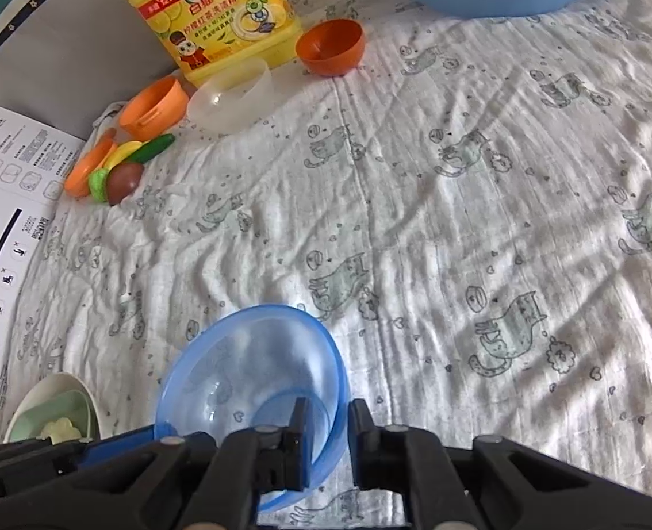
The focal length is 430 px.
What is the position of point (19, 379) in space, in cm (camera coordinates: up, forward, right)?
(-11.5, 36.5, -33.5)

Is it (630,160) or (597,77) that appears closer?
(630,160)

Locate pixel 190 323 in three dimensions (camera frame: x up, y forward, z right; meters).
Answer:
(-0.040, 0.283, -0.094)

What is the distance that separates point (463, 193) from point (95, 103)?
2.205 ft

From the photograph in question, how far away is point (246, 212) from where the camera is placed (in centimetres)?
32.3

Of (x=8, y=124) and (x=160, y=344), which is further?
(x=8, y=124)

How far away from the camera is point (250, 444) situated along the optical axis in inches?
3.35

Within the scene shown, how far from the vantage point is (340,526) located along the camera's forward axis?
175 millimetres

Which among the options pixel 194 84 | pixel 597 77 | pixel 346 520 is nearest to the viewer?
pixel 346 520

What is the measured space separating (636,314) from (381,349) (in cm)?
13.5

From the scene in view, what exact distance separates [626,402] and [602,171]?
0.141 metres

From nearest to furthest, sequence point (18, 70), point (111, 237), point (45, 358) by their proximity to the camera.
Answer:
1. point (45, 358)
2. point (111, 237)
3. point (18, 70)

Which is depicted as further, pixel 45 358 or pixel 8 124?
pixel 8 124

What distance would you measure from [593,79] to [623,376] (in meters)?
0.232

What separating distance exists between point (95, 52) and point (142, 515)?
72.9cm

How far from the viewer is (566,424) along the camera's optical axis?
160 millimetres

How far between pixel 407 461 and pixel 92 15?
28.28 inches

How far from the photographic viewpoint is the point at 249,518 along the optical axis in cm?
5.8

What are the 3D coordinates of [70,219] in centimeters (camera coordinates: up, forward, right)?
(6.5, 47.8, -32.7)

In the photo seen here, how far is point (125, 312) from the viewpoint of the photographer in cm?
32.3

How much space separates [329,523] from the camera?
177mm

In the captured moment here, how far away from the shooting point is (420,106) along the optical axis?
12.41 inches

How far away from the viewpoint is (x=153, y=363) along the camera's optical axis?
0.276m
